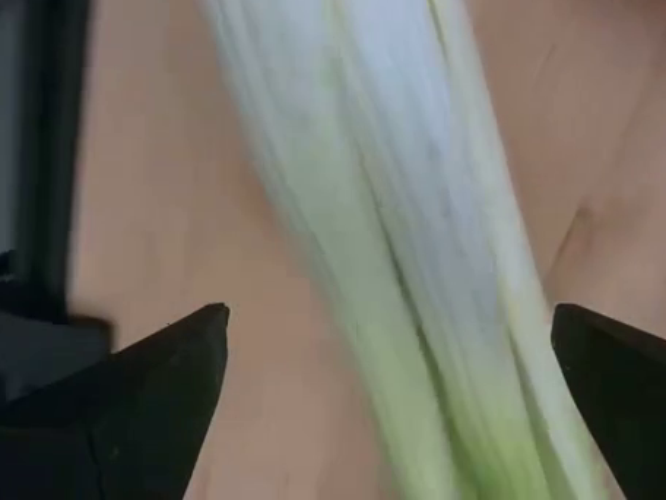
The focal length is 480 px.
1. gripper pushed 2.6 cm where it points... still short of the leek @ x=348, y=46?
yep
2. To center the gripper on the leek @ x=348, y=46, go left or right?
left
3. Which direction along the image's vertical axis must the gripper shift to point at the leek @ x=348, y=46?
up
